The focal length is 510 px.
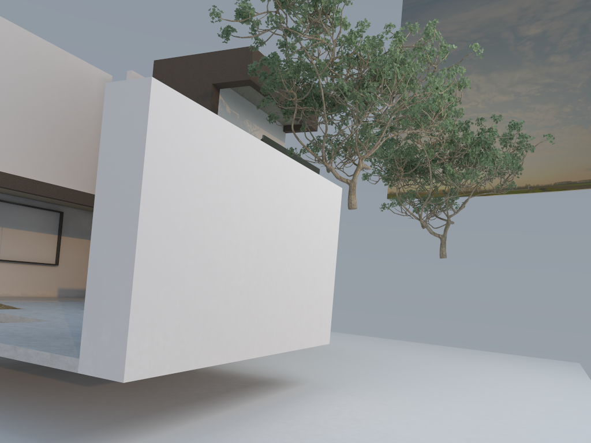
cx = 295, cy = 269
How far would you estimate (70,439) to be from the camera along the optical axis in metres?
4.38

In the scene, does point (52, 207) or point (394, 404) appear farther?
point (52, 207)

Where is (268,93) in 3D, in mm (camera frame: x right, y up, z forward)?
(-624, 4019, 11597)

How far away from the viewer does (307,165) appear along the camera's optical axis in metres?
13.4

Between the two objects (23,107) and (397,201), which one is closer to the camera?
(23,107)

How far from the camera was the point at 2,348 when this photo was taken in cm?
450

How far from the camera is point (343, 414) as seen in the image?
605 cm

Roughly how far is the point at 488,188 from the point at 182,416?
1730 centimetres

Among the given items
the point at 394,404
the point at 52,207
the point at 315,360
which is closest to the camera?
the point at 394,404

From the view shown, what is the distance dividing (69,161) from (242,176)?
28.9ft

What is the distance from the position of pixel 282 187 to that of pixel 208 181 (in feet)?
4.84

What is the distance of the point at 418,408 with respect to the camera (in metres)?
6.72

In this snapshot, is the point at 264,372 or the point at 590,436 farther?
the point at 264,372

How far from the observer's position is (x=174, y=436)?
4707mm

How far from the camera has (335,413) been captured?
6.05 meters

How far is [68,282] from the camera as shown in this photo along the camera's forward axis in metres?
12.5

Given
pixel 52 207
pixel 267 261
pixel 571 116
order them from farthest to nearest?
pixel 571 116, pixel 52 207, pixel 267 261

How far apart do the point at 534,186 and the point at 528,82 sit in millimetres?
3927

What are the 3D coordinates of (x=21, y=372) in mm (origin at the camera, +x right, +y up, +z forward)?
(-3685, -1383, 6857)

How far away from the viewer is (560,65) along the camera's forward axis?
18.1 meters

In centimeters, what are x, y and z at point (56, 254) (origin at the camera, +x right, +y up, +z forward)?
(-565, 35, 1207)

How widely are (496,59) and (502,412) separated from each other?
17.1m

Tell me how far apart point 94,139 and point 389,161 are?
28.1 feet
